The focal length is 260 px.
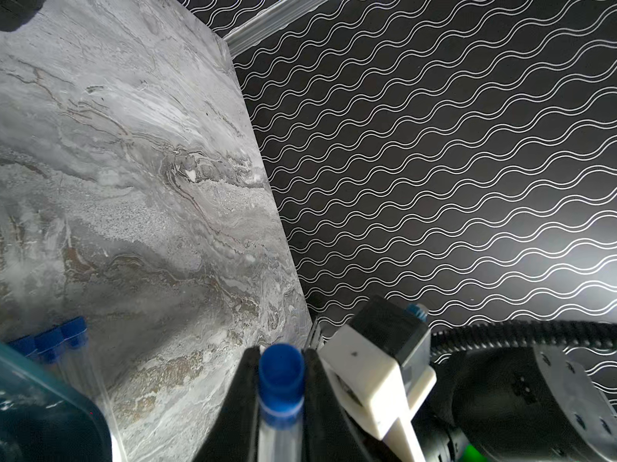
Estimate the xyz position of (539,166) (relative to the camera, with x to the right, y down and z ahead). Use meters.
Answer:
(0.451, -0.120, 0.553)

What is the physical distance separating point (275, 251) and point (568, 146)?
23.76 inches

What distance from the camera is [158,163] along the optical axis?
12.08 inches

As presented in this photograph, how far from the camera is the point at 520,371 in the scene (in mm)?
167

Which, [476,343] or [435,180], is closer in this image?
[476,343]

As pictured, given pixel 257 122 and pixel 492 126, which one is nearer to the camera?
pixel 492 126

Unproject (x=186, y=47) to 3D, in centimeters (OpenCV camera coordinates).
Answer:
(-21.4, -30.1, 42.2)

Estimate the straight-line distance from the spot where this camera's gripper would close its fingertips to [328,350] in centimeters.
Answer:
3.2

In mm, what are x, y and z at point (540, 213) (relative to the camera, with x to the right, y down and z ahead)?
(461, -35, 567)

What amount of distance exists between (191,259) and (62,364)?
0.536 ft

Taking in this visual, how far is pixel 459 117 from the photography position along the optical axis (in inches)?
22.45

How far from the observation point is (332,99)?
62.6 cm

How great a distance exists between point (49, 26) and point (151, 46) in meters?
0.145

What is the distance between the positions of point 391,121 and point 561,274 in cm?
44.9

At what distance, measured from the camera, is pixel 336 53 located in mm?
606

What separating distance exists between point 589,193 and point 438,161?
264 millimetres

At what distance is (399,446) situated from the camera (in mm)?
141

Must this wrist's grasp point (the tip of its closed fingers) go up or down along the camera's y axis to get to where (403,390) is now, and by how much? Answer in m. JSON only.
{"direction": "down", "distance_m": 0.019}

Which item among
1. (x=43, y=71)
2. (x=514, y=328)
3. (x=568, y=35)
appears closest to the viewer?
(x=514, y=328)

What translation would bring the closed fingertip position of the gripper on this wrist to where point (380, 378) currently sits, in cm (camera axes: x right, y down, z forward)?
(3.8, 1.0, 1.5)

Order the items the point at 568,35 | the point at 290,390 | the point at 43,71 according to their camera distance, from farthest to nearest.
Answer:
1. the point at 568,35
2. the point at 43,71
3. the point at 290,390

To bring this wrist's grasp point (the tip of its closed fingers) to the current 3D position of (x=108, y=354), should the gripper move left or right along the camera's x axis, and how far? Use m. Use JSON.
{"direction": "left", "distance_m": 0.162}

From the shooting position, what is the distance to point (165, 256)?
11.34 inches

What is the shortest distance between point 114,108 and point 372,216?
1.778 feet

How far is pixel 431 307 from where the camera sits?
652 mm

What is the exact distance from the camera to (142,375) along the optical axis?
236 millimetres

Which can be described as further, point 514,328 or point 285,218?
point 285,218
